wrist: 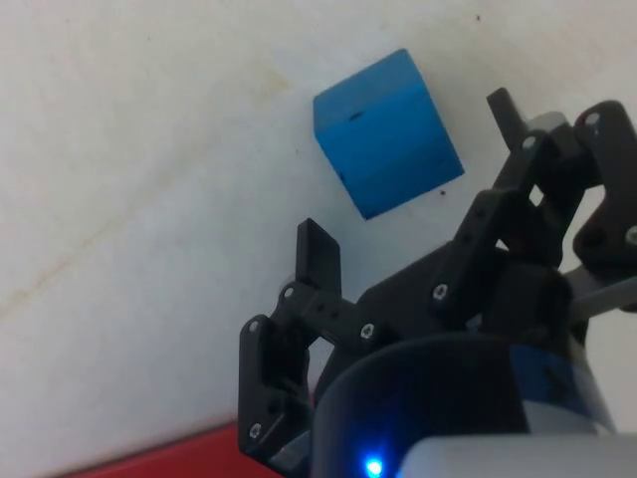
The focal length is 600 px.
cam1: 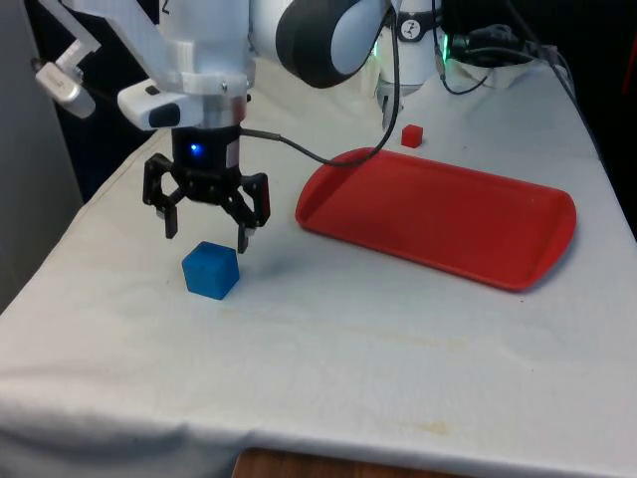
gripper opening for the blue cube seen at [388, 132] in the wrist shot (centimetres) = 4.7
